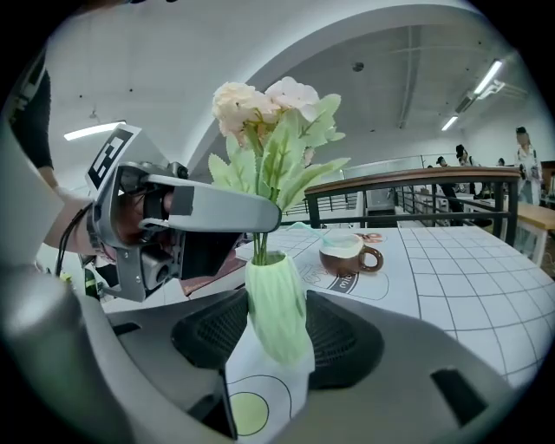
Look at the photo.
<question>between point (321,209) and point (198,161) which is further from camera
Reply in plain English.</question>
<answer>point (321,209)</answer>
<question>distance from camera to point (323,253)? Round it. Reply in plain English.</question>
<answer>Roughly 26cm from the viewpoint.</answer>
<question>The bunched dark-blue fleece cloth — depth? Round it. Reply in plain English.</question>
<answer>No bunched dark-blue fleece cloth in view, so I can't say.</answer>
<question>Does the photo show a brown cup? Yes or no?</question>
<answer>yes</answer>
